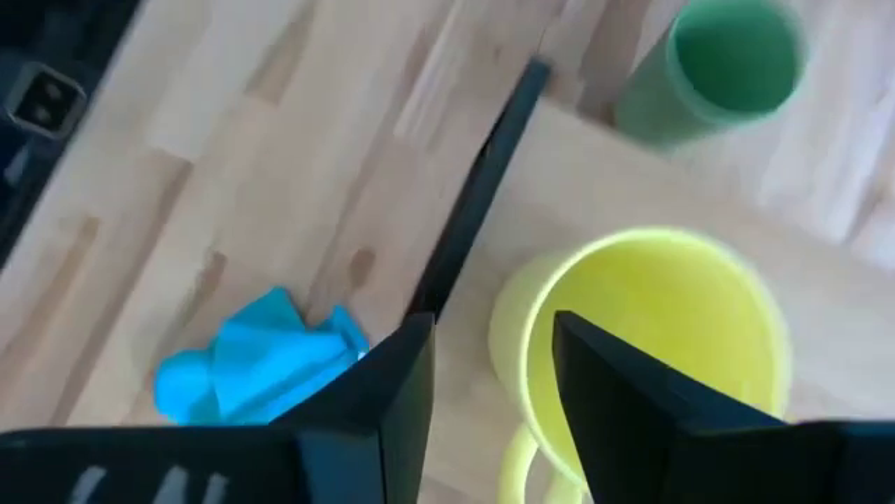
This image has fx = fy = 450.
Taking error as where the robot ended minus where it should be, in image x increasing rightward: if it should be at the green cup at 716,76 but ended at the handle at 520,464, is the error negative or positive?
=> Negative
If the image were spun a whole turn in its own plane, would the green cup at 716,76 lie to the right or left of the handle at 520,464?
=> Right
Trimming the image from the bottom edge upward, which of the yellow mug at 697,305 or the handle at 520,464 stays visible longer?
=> The yellow mug
